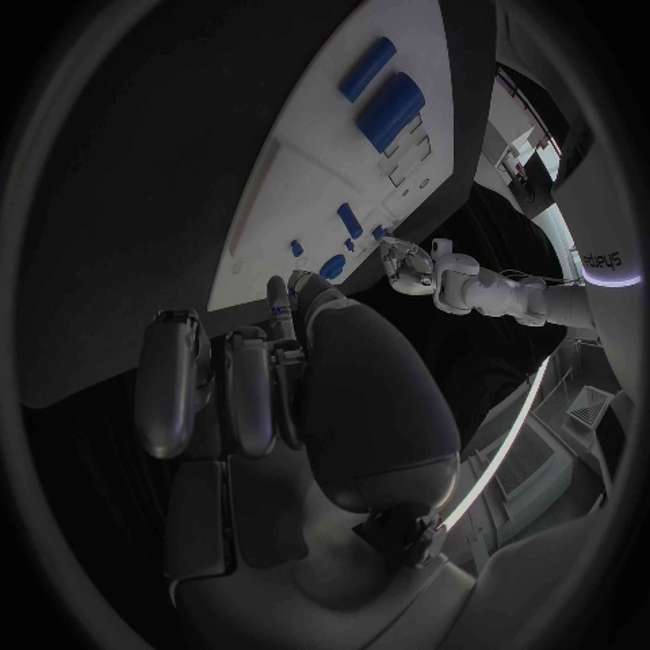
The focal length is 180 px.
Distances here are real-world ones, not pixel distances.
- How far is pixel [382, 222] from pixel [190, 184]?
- Approx. 32.5 cm
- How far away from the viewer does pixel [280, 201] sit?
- Approx. 14.8 cm
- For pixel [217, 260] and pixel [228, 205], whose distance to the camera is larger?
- Pixel [217, 260]
